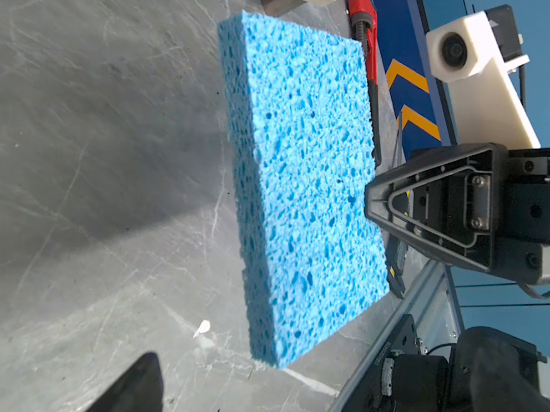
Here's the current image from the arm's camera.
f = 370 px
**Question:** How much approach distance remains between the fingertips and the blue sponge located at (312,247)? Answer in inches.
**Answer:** 2.4 inches

